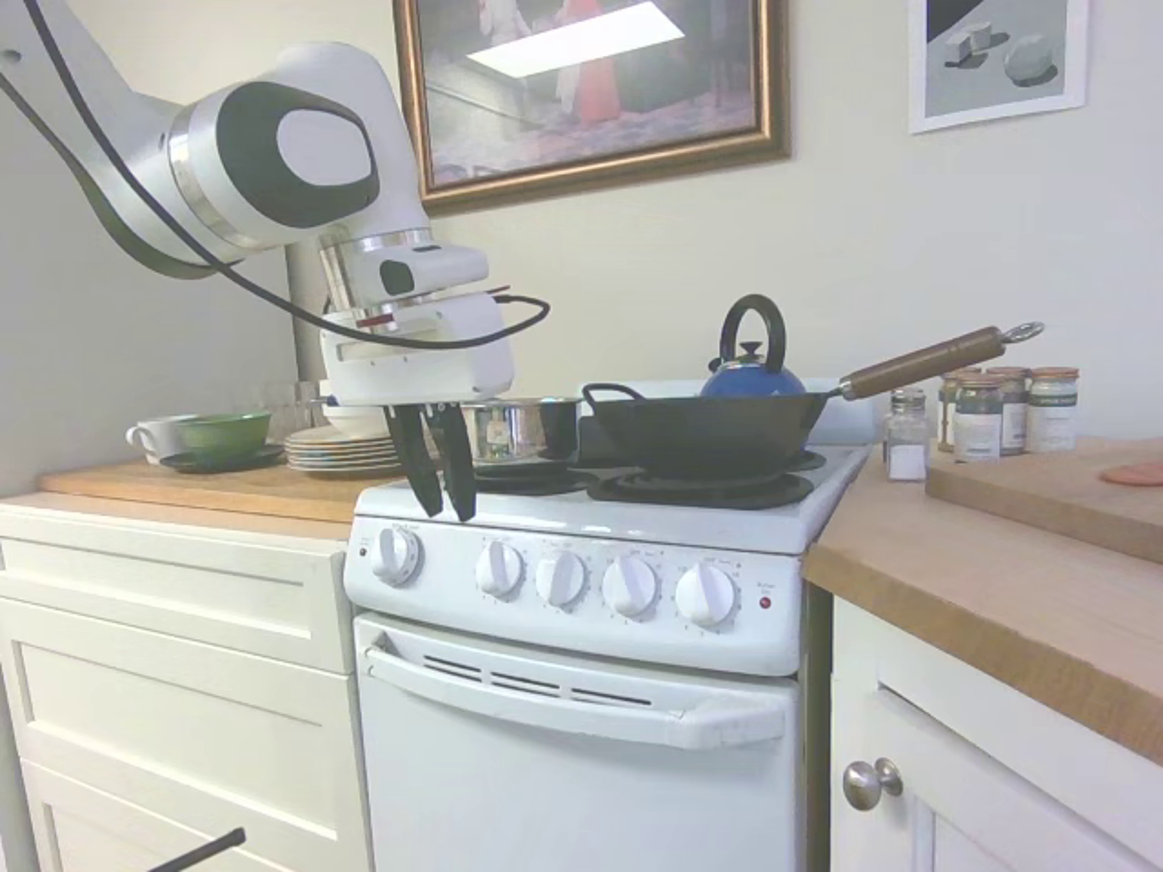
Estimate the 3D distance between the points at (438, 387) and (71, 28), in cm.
30.5
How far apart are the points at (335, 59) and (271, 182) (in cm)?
12.5
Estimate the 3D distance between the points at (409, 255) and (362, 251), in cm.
3.3
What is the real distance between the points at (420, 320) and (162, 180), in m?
0.174
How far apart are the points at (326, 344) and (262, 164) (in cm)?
20.9
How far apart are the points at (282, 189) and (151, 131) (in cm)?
10.9
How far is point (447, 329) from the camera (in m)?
0.488
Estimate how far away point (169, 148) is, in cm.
43.0
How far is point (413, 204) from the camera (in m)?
0.527
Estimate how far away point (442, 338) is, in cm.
50.8
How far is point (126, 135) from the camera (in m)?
0.460
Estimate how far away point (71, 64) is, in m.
0.432
